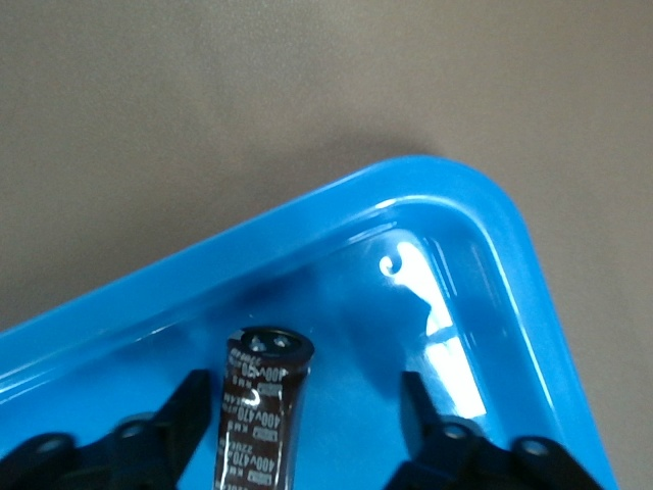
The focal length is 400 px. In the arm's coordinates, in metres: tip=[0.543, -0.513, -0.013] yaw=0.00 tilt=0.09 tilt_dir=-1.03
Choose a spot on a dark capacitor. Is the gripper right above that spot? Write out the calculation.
Dark capacitor: at (261, 403)
Where the gripper would land: (304, 398)
Offset right in the picture ≈ -0.012 m
Offset up in the picture ≈ 0.020 m
Picture right, in the arm's axes = (cos(yaw), sin(yaw)) = (cos(0.00), sin(0.00)) = (1.000, 0.000)
Picture up, in the arm's axes = (-sin(yaw), cos(yaw)) = (0.000, 1.000)
Move = offset right × picture right + offset up × picture up = -0.012 × (1.000, 0.000) + 0.020 × (0.000, 1.000) = (-0.012, 0.020) m
New position = tip + move = (0.543, -0.513) + (-0.012, 0.020) = (0.531, -0.493) m
Length of the move = √((-0.012)² + 0.020²) = 0.023 m
Lined up (within 0.02 m)? 0.023 ≥ 0.02, so no
